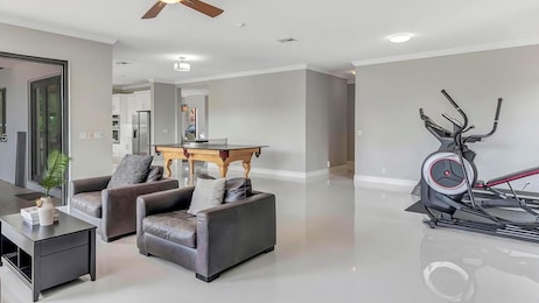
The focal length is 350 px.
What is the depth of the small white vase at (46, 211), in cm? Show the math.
Endpoints: (44, 196), (48, 226)
Actual size ≈ 24.0 cm
Size in the image = √((48 - 44)² + (226 - 196)²) = 30 px
Depth = focal length · actual size / size in the image = 350 · 24.0 / 30 = 280.0 cm
